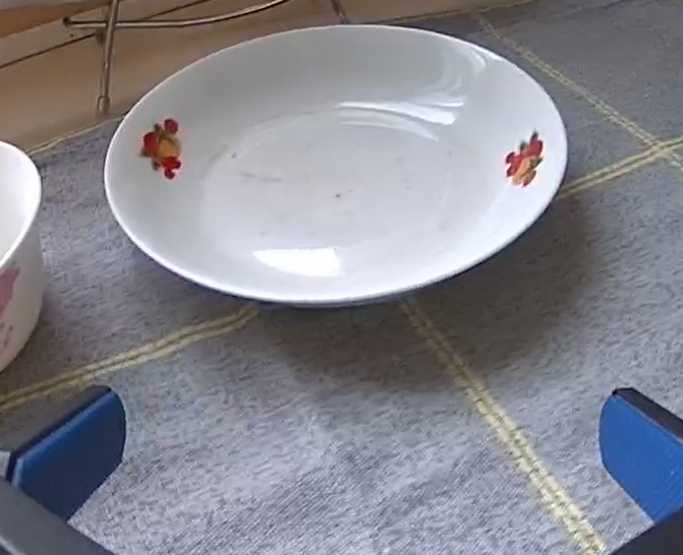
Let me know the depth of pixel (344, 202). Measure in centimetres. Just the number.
29.1
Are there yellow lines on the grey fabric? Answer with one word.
Yes
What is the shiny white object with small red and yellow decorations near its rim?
It is a shallow white plate with floral decorations.
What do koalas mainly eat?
Eucalyptus leaves
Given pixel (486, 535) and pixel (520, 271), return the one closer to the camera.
pixel (486, 535)
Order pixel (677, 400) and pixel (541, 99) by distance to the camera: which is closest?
pixel (677, 400)
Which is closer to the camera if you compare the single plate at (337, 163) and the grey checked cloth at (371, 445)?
grey checked cloth
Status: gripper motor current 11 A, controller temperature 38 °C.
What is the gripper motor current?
11 A
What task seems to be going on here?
Possibly picking up or moving dishes
